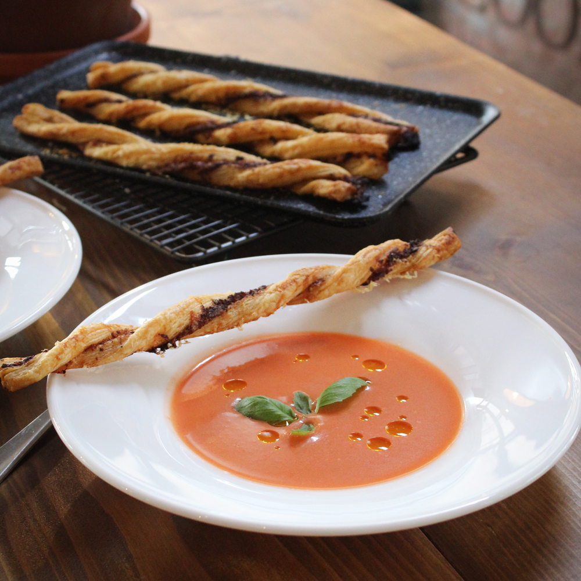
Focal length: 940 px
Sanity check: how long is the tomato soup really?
129 mm
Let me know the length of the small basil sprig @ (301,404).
58 mm
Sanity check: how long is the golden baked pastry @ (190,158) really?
235 mm
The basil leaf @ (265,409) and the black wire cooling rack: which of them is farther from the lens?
the black wire cooling rack
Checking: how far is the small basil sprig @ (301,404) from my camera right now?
420 mm
